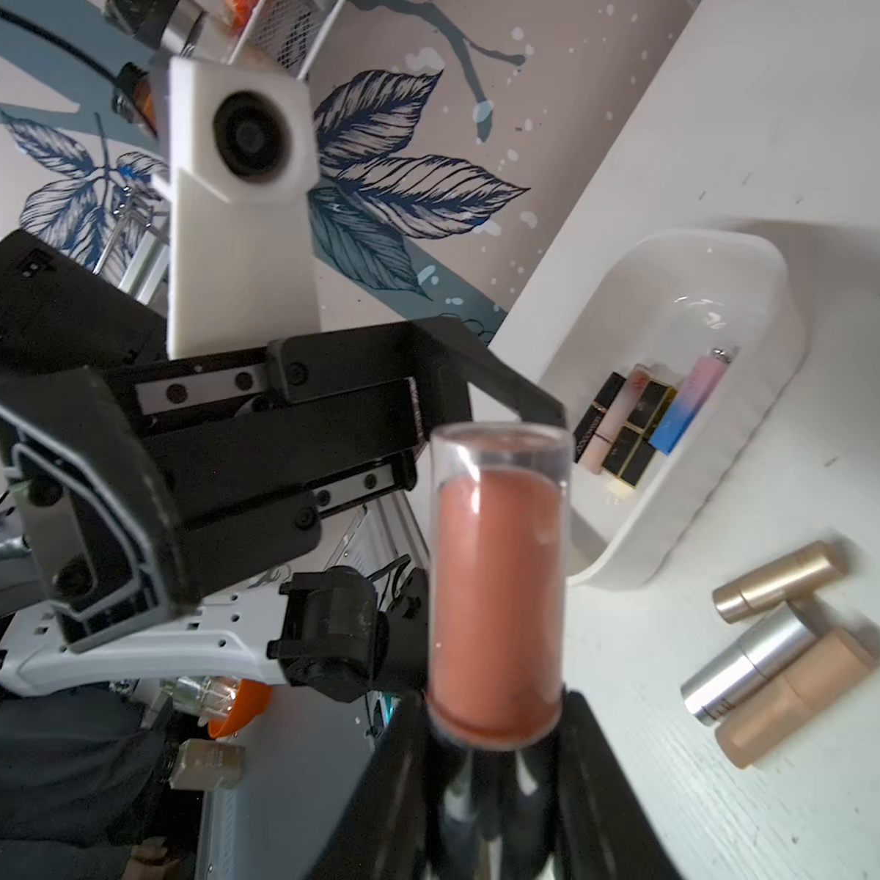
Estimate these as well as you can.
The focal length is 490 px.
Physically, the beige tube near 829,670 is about 8 cm in length.
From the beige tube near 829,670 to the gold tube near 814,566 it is 5 cm.
